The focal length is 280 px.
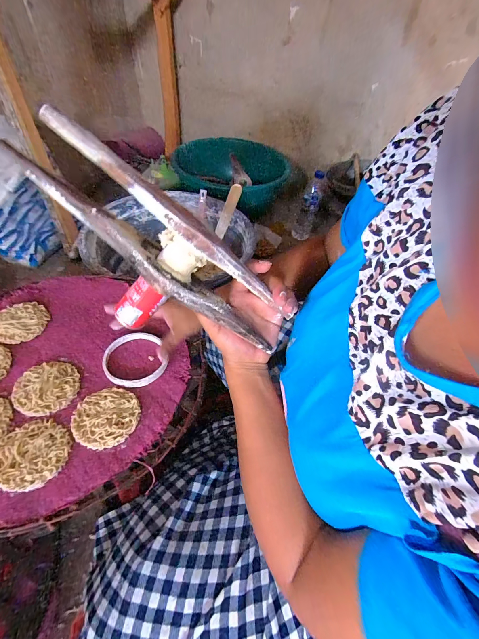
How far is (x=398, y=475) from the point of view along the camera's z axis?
174 millimetres

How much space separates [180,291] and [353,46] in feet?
3.56

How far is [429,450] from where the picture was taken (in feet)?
0.53

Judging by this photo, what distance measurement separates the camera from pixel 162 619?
0.953ft

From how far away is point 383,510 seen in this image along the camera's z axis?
0.575 ft

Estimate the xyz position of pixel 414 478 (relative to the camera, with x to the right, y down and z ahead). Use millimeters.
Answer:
(103, 93, 166)

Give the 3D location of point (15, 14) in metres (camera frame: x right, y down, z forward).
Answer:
(-0.590, -0.804, 0.748)

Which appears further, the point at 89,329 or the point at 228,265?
the point at 89,329

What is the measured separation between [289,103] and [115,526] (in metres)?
1.24

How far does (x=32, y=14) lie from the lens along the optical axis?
0.76 meters

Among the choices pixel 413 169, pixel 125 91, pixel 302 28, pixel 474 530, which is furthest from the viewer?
pixel 125 91

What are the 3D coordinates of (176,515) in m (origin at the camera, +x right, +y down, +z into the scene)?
(-0.078, 0.243, 0.352)

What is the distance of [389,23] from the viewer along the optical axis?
0.81 m

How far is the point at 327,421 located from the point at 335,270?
0.511ft

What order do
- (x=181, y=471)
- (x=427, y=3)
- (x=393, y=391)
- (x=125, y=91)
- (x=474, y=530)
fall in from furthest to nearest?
1. (x=125, y=91)
2. (x=427, y=3)
3. (x=181, y=471)
4. (x=393, y=391)
5. (x=474, y=530)

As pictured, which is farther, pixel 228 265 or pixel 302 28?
pixel 302 28

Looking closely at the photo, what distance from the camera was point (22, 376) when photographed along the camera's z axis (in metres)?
0.38

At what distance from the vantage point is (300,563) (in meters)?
0.25

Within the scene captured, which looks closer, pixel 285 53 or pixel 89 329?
pixel 89 329

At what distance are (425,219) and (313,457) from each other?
0.678 feet

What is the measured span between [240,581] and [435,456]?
0.28 meters

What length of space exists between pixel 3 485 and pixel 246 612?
0.29m

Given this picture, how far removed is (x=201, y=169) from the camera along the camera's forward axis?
1.10 meters
